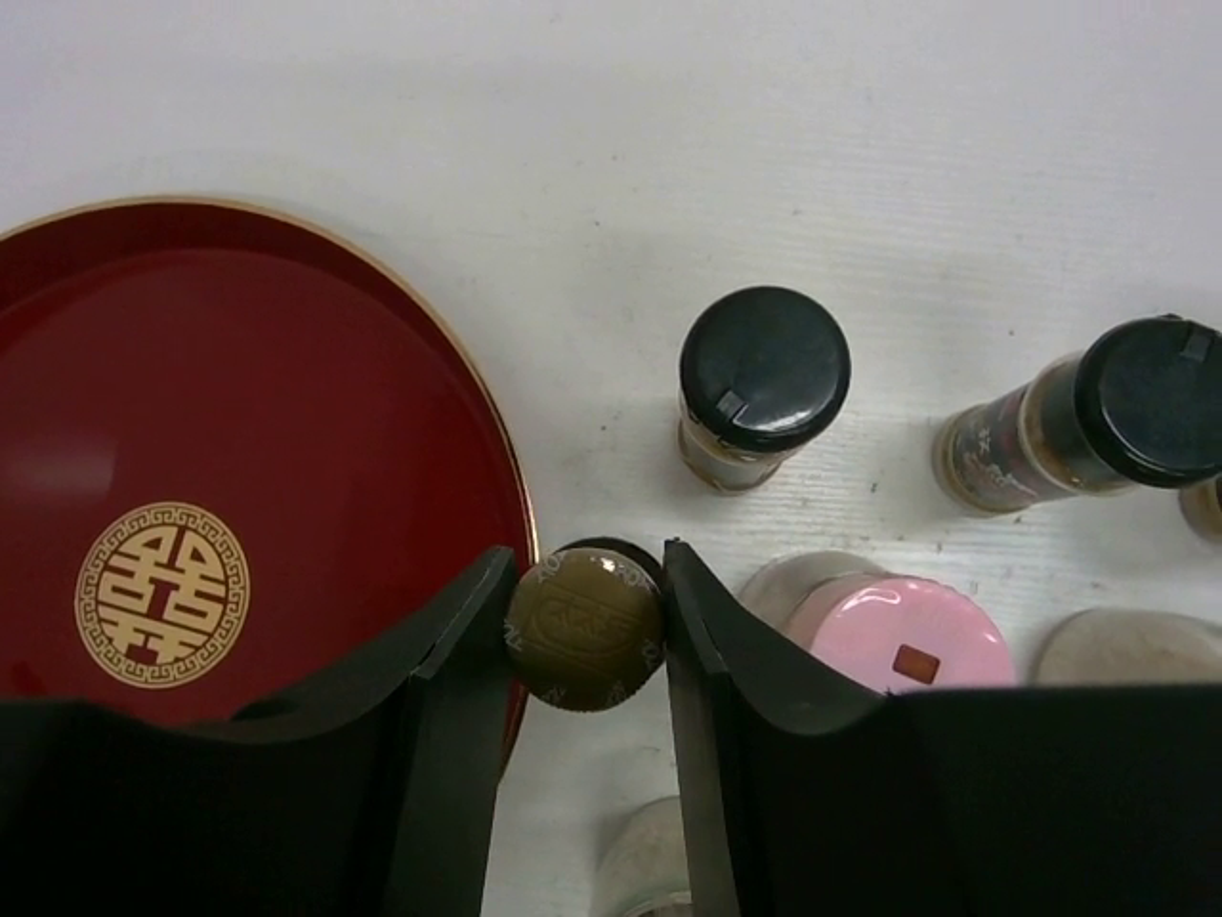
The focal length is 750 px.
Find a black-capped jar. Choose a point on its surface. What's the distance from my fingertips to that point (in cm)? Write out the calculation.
Where the fingertips would meet: at (589, 562), depth ≈ 14.9 cm
Black-capped jar: at (766, 371), depth ≈ 18.0 cm
Ahead = object depth − fingertip depth = 18.0 − 14.9 = 3.1 cm
Right of the fingertips ≈ 4.1 cm
Down from the fingertips ≈ -4.2 cm
Straight-line distance = √(ahead² + right² + down²) = √(3.1² + 4.1² + (-4.2)²) = 6.6 cm
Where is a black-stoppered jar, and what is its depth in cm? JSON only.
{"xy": [1121, 415], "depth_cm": 17.3}
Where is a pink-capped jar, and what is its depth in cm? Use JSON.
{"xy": [898, 631], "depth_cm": 16.7}
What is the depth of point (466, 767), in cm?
10.1
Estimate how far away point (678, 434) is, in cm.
28.4
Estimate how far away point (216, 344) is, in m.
0.300
